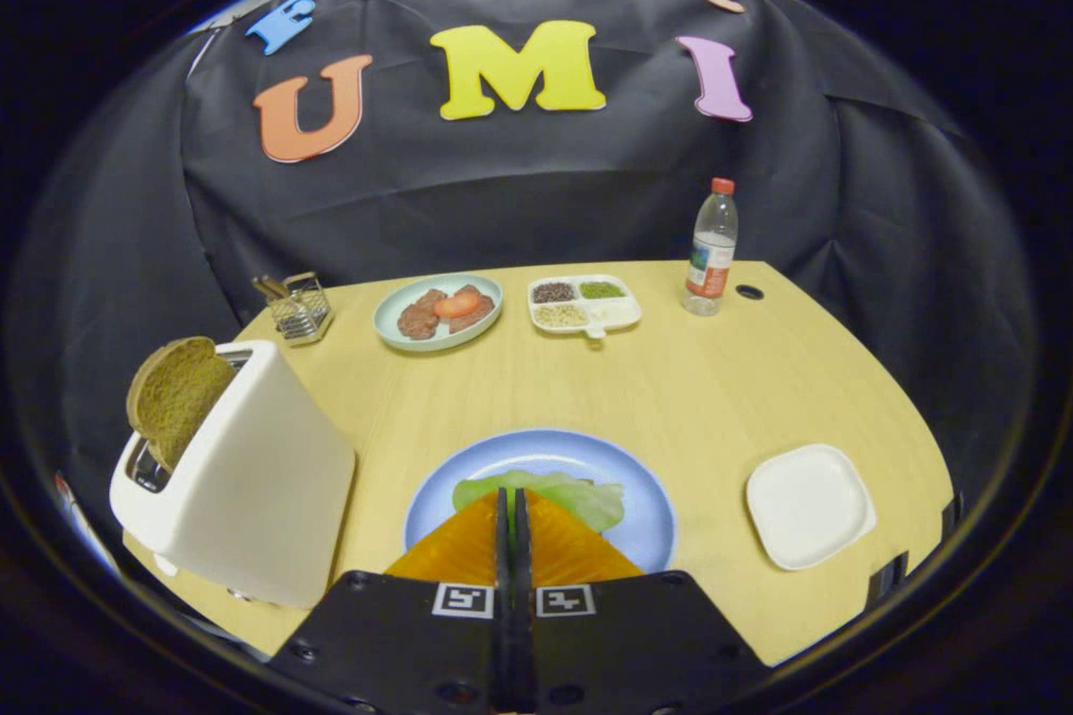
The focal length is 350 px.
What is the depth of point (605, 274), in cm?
57.4
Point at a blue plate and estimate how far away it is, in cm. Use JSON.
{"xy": [542, 450], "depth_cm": 29.1}
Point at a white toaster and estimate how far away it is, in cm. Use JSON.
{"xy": [281, 509], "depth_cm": 16.1}
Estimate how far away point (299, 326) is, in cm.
46.4
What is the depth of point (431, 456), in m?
0.307
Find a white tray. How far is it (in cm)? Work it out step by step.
Position in the image: (613, 313)
Endpoints: (528, 306), (639, 306)
Size in the image = 639 − 528 = 111 px
Physical size ≈ 16.6 cm
Distance from the camera = focal length × physical size ÷ size in the image = 350 × 16.6 ÷ 111 = 52.3 cm
